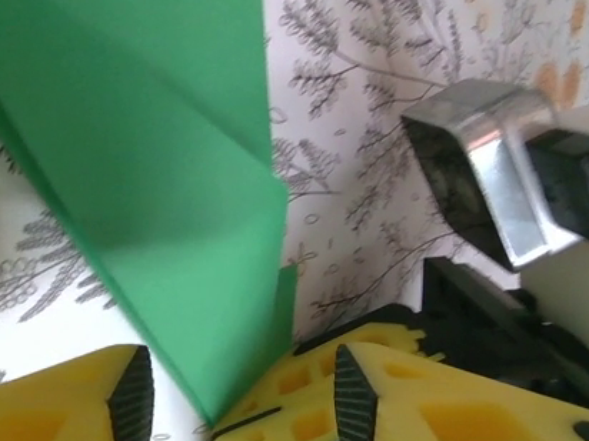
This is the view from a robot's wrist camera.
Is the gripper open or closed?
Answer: Open
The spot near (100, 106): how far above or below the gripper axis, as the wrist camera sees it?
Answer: Nudge it 1.4 inches up.
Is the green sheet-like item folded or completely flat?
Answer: Folded
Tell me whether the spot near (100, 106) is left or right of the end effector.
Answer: That's left.
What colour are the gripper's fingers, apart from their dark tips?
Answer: Yellow
